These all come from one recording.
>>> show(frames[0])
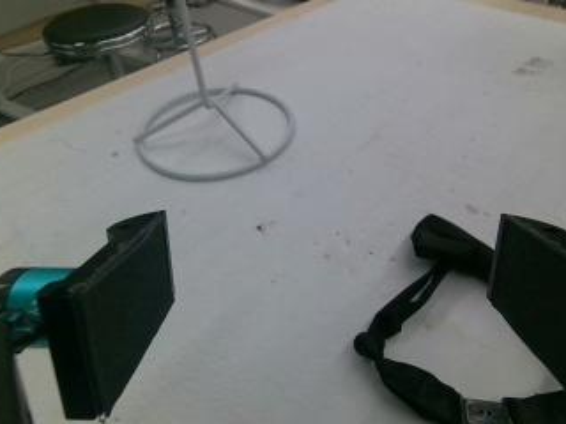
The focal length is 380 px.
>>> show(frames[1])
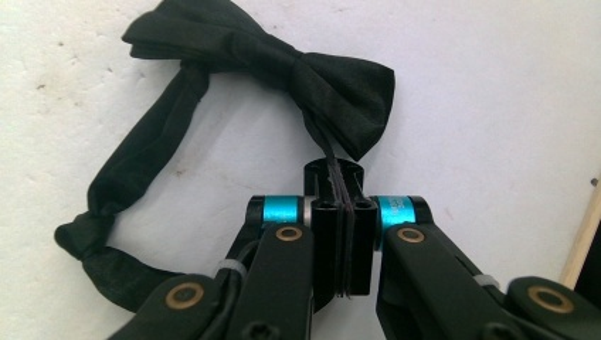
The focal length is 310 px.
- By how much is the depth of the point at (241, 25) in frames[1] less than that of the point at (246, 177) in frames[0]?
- 19.6 cm
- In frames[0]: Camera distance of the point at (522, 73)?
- about 38.7 cm
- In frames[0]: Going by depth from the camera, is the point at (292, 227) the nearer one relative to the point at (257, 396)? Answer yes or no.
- no
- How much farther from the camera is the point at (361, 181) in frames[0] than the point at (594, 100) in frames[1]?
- 16.0 cm
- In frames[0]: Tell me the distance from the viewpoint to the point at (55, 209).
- about 28.0 cm
